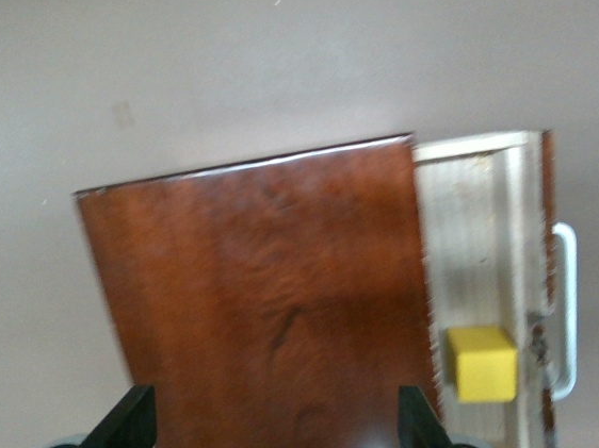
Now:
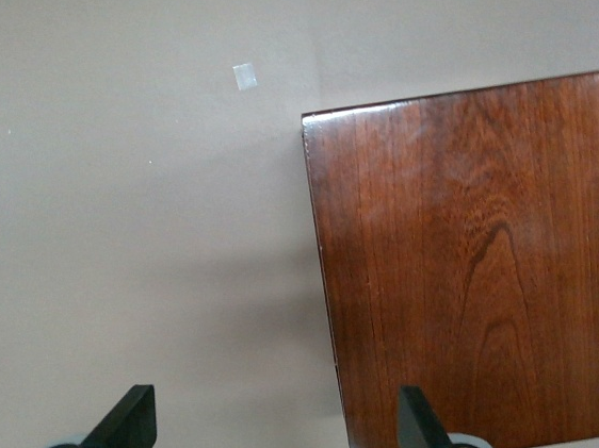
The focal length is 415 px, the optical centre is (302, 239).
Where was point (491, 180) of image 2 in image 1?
[281, 260]
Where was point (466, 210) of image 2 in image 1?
[256, 292]
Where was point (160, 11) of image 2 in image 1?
[35, 53]
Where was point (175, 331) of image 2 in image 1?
[84, 362]
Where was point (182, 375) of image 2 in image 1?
[95, 403]
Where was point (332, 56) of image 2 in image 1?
[207, 91]
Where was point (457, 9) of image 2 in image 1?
[340, 30]
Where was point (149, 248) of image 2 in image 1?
[52, 284]
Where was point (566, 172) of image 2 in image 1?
[367, 253]
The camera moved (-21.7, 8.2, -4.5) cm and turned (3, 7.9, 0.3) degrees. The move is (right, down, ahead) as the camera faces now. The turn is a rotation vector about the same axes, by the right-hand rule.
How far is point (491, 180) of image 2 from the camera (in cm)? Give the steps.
In image 1: (281, 260)
Lens distortion: small
With the camera's turn undone = (281, 260) rotated by (-3, -7.9, -0.3) degrees = (223, 283)
Shift in x = 223 − 491 = -268 px
Pixels from centre = 223 − 302 = -79 px
Depth = (focal length × move right − pixels from centre × move ahead) ÷ shift = (415 × (-21.7) − (-79) × (-4.5)) ÷ (-268) = (-9005.5 − 355.5) ÷ (-268) = -9361 ÷ (-268) = 34.9 cm
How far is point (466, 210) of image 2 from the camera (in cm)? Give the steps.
In image 1: (256, 292)
Lens distortion: small
With the camera's turn undone = (256, 292) rotated by (-3, -7.9, -0.3) degrees = (196, 316)
Shift in x = 196 − 466 = -270 px
Pixels from centre = 196 − 302 = -106 px
Depth = (focal length × move right − pixels from centre × move ahead) ÷ shift = (415 × (-21.7) − (-106) × (-4.5)) ÷ (-270) = (-9005.5 − 477) ÷ (-270) = -9482.5 ÷ (-270) = 35.1 cm
